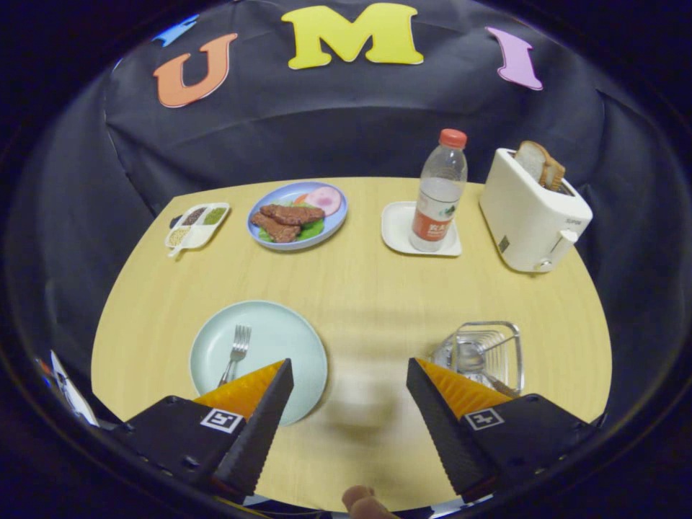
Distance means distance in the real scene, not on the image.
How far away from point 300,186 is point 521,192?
1.461ft

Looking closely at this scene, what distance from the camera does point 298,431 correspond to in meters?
0.205

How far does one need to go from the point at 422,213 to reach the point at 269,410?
0.321 meters

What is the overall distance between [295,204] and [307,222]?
0.288ft

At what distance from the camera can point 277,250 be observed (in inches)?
16.40

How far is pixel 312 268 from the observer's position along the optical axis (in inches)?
15.03

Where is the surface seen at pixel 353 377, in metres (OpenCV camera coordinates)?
(0.009, 0.168, 0.255)

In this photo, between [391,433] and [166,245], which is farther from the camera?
[166,245]

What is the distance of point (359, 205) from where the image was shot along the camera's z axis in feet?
1.575

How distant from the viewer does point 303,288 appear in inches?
14.02

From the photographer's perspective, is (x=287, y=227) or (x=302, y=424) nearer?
(x=302, y=424)

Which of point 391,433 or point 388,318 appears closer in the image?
point 391,433

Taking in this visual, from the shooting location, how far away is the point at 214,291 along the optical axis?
362 mm

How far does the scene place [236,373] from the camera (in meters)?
0.257

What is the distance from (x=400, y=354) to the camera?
0.891 ft

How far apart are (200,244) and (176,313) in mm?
173

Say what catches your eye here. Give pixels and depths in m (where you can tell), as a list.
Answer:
- wire cutlery holder [496, 349]
- water bottle [438, 194]
- small divided dish [197, 225]: 0.460 m
- pale green plate [287, 339]: 0.291 m
- white tray [396, 229]: 0.419 m
- metal fork [236, 352]: 0.277 m

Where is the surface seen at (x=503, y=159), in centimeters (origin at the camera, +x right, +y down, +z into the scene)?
(27.6, -20.6, 30.1)
